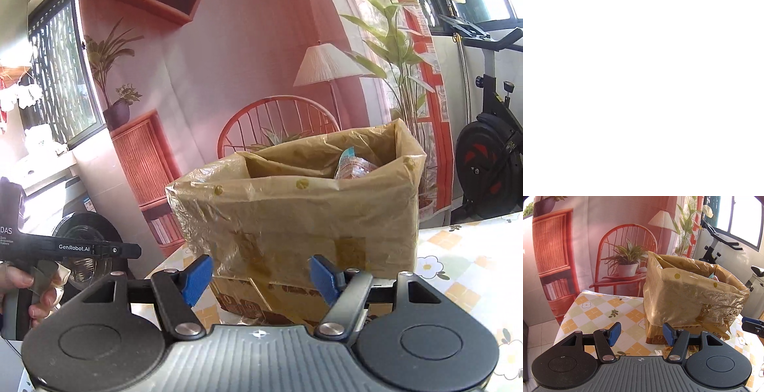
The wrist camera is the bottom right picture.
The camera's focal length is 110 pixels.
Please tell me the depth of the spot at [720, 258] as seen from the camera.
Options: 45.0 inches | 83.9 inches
45.0 inches
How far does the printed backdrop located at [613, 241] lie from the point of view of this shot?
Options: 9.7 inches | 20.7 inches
20.7 inches
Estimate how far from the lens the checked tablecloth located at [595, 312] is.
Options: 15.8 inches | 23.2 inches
15.8 inches
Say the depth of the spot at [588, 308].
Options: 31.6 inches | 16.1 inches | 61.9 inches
16.1 inches
